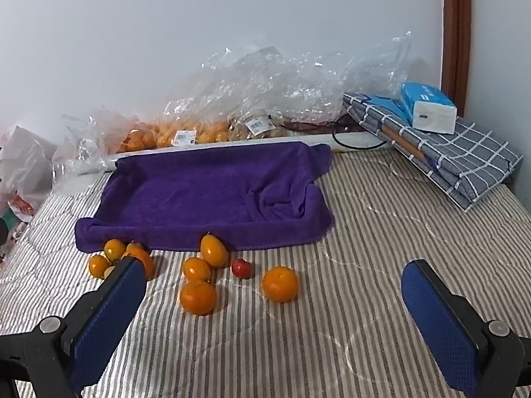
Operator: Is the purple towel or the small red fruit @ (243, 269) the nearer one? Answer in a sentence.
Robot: Between the small red fruit @ (243, 269) and the purple towel, the nearer to the camera turns out to be the small red fruit.
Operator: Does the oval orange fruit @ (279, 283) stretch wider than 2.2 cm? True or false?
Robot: True
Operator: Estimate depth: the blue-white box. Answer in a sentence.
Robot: The depth of the blue-white box is 51 cm.
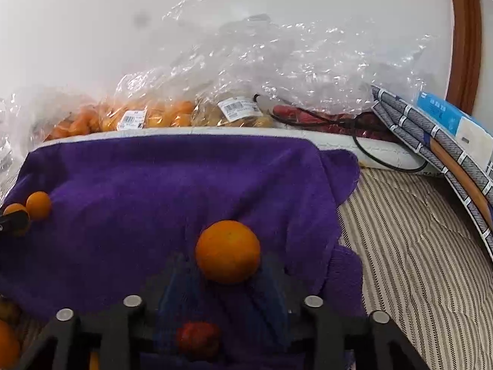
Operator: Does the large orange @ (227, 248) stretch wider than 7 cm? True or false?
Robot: False
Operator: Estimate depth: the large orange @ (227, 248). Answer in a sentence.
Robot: The depth of the large orange @ (227, 248) is 13 cm.
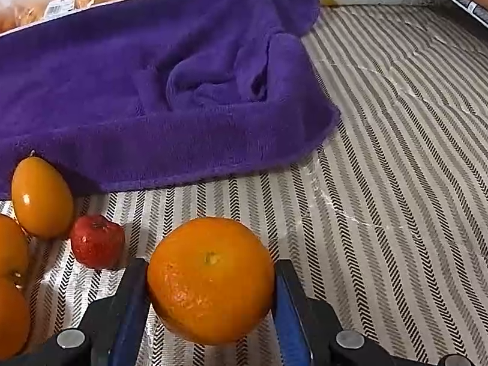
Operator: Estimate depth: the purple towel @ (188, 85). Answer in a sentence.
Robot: The depth of the purple towel @ (188, 85) is 24 cm.
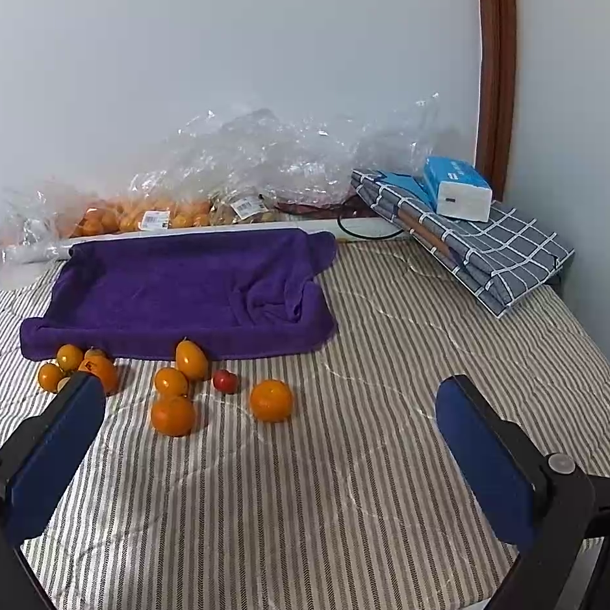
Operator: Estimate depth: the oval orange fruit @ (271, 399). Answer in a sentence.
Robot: The depth of the oval orange fruit @ (271, 399) is 34 cm.
